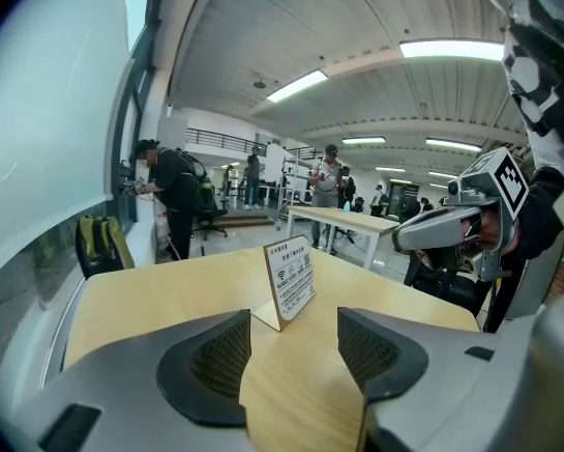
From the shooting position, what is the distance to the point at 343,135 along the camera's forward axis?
379.0cm

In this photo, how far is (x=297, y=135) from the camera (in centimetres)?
444.9

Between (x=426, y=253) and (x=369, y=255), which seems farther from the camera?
(x=369, y=255)

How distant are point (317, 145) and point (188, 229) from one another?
15.474 feet

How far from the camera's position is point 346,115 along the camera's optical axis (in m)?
2.96

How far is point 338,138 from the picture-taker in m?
4.07

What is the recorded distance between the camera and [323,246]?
2.75 meters

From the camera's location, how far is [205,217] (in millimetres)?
2545

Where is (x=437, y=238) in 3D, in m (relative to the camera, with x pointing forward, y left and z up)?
(0.115, -0.156, -0.011)

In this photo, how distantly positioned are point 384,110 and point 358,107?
521 mm

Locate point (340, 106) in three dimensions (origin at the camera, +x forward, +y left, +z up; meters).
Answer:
(2.646, -1.147, 2.472)

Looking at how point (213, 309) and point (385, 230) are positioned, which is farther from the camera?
point (385, 230)

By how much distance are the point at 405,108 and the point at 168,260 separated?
4.40m

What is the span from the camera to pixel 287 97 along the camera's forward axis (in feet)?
8.84

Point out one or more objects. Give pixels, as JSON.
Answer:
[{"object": "stand", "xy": [294, 280]}]

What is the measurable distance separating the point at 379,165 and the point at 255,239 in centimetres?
496.6

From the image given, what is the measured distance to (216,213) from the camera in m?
2.62

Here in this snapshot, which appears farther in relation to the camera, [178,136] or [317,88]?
[317,88]
